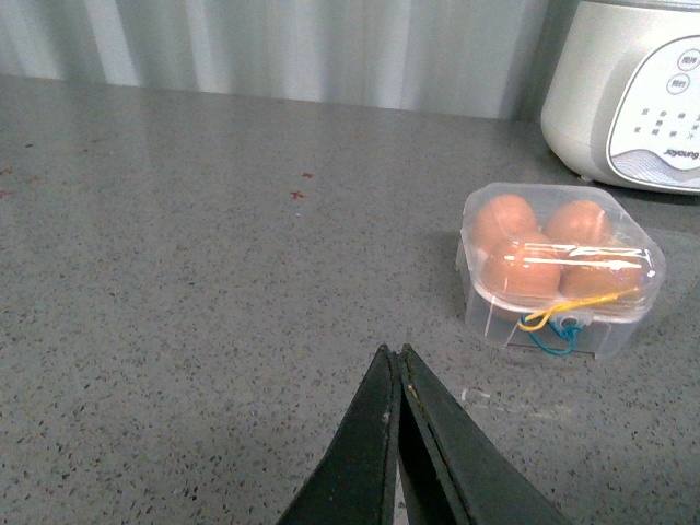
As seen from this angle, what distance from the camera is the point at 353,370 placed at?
0.763 feet

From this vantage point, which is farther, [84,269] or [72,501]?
[84,269]

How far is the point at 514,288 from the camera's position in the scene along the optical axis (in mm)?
231

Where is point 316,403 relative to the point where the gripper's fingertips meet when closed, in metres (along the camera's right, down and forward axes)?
(-0.025, 0.044, 0.111)

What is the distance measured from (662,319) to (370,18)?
55.0 centimetres

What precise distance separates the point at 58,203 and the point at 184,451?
281 mm

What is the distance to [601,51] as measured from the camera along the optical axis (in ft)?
1.348

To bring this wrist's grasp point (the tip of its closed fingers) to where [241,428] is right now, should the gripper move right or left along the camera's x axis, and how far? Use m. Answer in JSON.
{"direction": "left", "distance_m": 0.058}

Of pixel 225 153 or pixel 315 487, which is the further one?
pixel 225 153

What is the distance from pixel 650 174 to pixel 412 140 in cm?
27.0

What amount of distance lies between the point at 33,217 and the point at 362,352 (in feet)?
0.954

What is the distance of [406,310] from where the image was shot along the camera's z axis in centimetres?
27.7

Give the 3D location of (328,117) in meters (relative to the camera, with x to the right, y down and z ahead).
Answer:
(-0.030, -0.223, 0.641)

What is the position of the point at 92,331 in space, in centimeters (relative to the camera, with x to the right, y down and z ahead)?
(-14.4, 3.5, 24.3)

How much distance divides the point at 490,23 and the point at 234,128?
1.269 feet

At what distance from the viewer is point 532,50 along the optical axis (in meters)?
0.622

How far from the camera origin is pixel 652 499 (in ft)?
0.606

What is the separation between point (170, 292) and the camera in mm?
276

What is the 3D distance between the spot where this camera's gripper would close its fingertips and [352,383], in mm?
129

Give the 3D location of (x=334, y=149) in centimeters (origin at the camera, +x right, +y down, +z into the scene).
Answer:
(-1.8, -14.2, 51.8)

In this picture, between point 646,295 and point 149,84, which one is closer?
point 646,295

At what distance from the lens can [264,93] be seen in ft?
2.301

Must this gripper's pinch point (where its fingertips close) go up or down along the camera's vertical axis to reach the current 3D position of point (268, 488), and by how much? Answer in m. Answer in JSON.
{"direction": "down", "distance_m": 0.068}

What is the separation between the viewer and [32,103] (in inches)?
23.83

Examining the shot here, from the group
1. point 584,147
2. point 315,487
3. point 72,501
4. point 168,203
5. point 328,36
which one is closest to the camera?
point 315,487

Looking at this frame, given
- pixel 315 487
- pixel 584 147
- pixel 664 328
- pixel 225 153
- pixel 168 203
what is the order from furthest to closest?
pixel 225 153
pixel 584 147
pixel 168 203
pixel 664 328
pixel 315 487

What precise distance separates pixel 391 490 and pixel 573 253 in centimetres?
20.6
